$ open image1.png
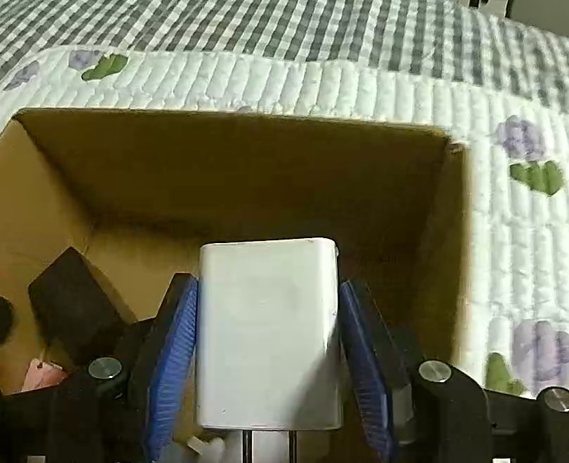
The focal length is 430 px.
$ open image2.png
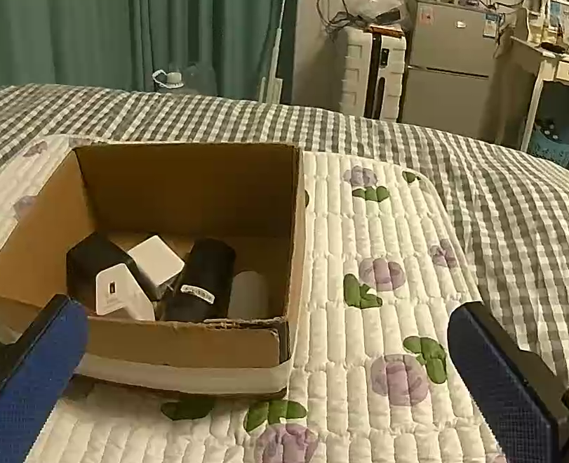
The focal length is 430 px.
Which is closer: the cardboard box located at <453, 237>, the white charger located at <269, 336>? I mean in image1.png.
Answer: white charger
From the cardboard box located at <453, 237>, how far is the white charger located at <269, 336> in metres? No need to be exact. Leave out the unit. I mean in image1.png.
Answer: 0.08
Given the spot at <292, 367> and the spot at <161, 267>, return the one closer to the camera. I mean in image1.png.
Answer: spot at <292, 367>
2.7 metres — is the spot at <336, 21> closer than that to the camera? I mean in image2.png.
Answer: Yes
